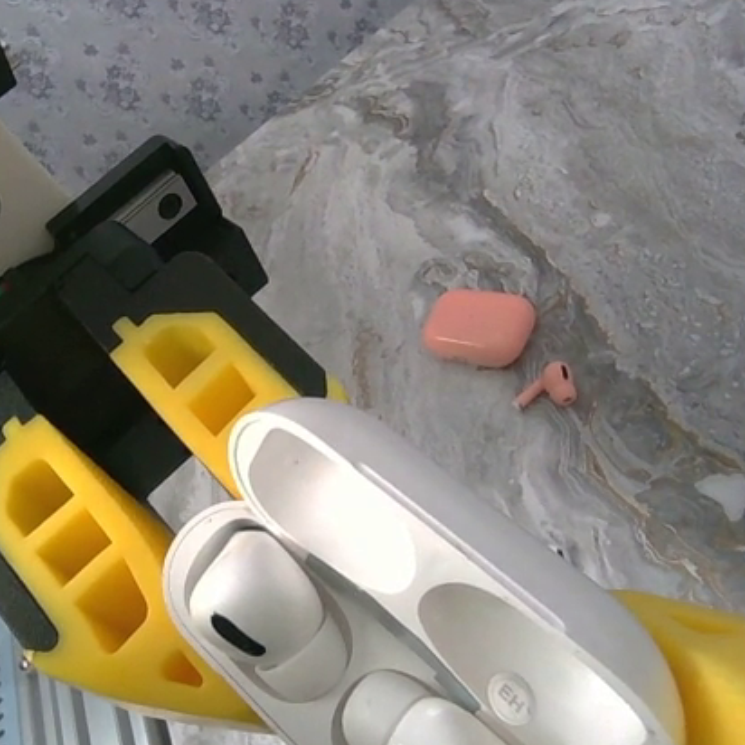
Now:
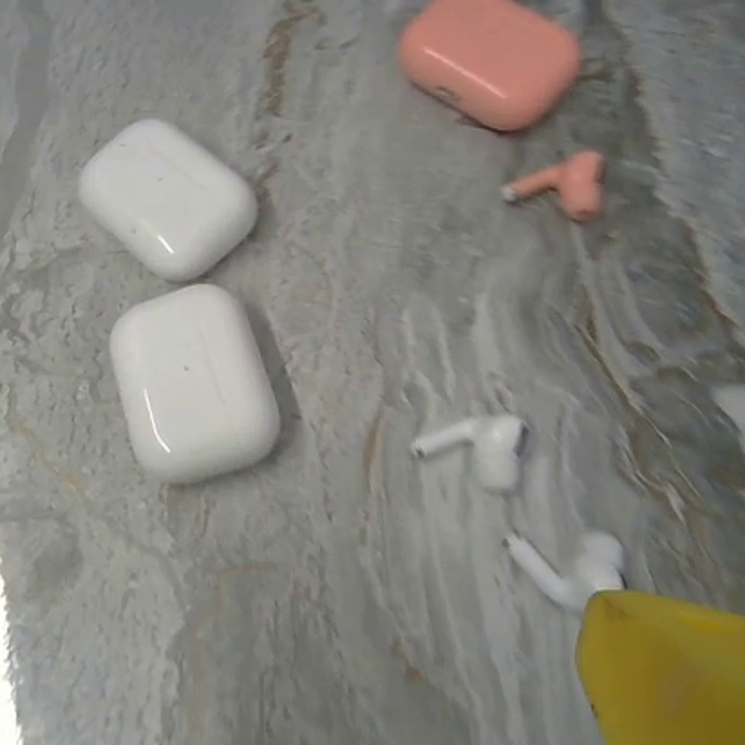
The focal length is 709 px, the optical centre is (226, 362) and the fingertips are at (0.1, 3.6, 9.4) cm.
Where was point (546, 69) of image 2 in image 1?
[511, 324]
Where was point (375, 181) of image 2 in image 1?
[437, 425]
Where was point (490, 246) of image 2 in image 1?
[519, 441]
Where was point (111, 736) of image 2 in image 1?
out of view
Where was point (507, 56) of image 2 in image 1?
[484, 326]
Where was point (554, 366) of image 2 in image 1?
[582, 503]
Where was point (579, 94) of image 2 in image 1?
[547, 323]
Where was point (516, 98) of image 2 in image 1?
[500, 347]
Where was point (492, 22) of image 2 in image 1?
[470, 309]
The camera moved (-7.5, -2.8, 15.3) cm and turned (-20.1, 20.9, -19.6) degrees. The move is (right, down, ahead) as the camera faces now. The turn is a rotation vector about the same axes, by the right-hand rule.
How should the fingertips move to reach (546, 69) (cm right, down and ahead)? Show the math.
Same point in image 1: (511, 324)
Lens distortion: small
Without the rotation = (511, 324) rotated by (20.1, -20.9, 19.6) degrees = (288, 131)
Parallax in x = 288 - 546 = -258 px
Pixels from centre = 288 - 226 = 62 px
Depth = (focal length * move right - pixels from centre * move ahead) / parallax = (709 * (-7.5) - 62 * 15.3) / (-258) = (-5317.5 - 948.6) / (-258) = -6266.1 / (-258) = 24.3 cm
Right of the camera ~ 11.1 cm
Down from the camera ~ -10.2 cm
Offset = (right, down, depth) - fingertips = (11.1, -10.2, 24.3) - (0.1, 3.6, 9.4) = (11.0, -13.8, 14.9) cm
Between the fingers? no
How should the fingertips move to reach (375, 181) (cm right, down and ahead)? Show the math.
Same point in image 1: (437, 425)
Lens distortion: small
Without the rotation = (437, 425) rotated by (20.1, -20.9, 19.6) degrees = (186, 199)
Parallax in x = 186 - 375 = -189 px
Pixels from centre = 186 - 226 = -40 px
Depth = (focal length * move right - pixels from centre * move ahead) / parallax = (709 * (-7.5) - (-40) * 15.3) / (-189) = (-5317.5 - (-612)) / (-189) = -4705.5 / (-189) = 24.9 cm
Right of the camera = (x - centre x) * depth / focal length = (375 - 226) * 24.9 / 709 = 5.2 cm
Down from the camera = (y - centre y) * depth / focal length = (181 - 362) * 24.9 / 709 = -6.4 cm
Offset = (right, down, depth) - fingertips = (5.2, -6.4, 24.9) - (0.1, 3.6, 9.4) = (5.1, -10.0, 15.5) cm
Between the fingers? no
